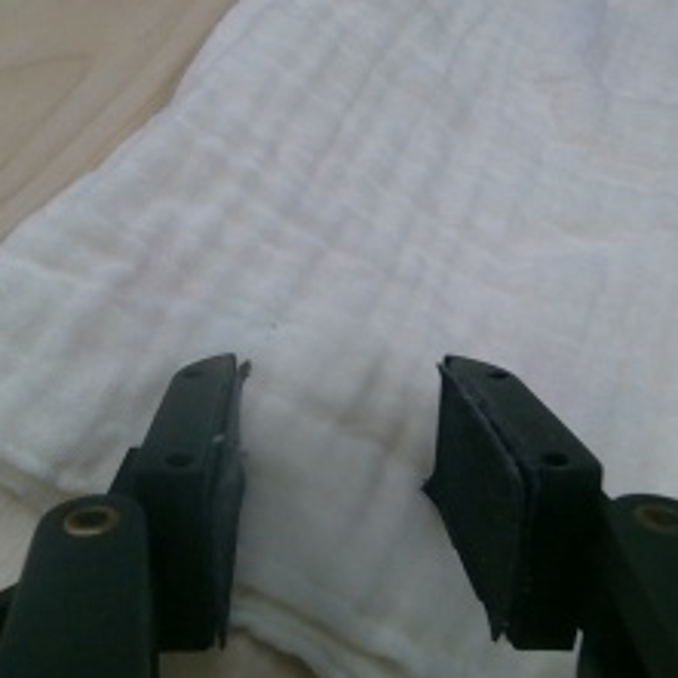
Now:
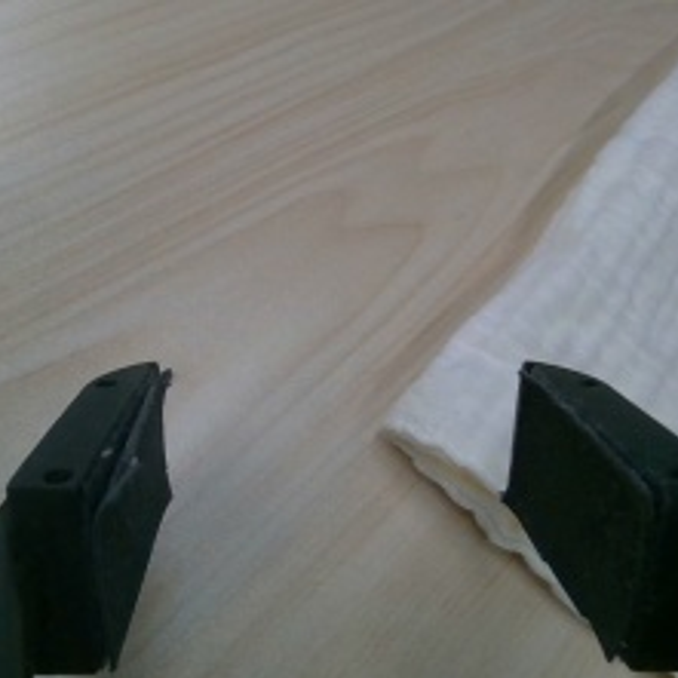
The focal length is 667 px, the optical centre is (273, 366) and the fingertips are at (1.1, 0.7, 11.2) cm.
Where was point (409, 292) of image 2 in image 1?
[66, 139]
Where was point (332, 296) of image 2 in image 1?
out of view
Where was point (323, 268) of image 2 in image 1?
out of view
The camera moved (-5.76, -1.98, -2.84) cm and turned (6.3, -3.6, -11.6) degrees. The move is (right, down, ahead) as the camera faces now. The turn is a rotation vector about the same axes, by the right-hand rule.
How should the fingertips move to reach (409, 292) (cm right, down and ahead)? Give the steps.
Match in image 1: (66, 139)
Lens distortion: small
Corrected for the turn = (66, 139) rotated by (-6.3, 3.6, 11.6) degrees = (157, 190)
Parallax in x = 157 - 409 = -252 px
Pixels from centre = 157 - 273 = -116 px
Depth = (focal length * move right - pixels from centre * move ahead) / parallax = (667 * (-5.76) - (-116) * (-2.84)) / (-252) = (-3841.92 - 329.44) / (-252) = -4171.36 / (-252) = 16.6 cm
Right of the camera = (x - centre x) * depth / focal length = (409 - 273) * 16.6 / 667 = 3.4 cm
Down from the camera = (y - centre y) * depth / focal length = (292 - 366) * 16.6 / 667 = -1.8 cm
Offset = (right, down, depth) - fingertips = (3.4, -1.8, 16.6) - (1.1, 0.7, 11.2) = (2.3, -2.5, 5.4) cm
Between the fingers? no
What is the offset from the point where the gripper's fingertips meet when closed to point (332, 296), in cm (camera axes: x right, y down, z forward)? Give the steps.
Match in image 1: out of view, so can't triangulate
Depth by eye: about 16.5 cm
Right of the camera = (x - centre x) * depth / focal length = (332 - 273) * 16.5 / 667 = 1.5 cm
Down from the camera = (y - centre y) * depth / focal length = (296 - 366) * 16.5 / 667 = -1.7 cm
Offset = (right, down, depth) - fingertips = (1.5, -1.7, 16.5) - (1.1, 0.7, 11.2) = (0.4, -2.4, 5.3) cm
Between the fingers? no
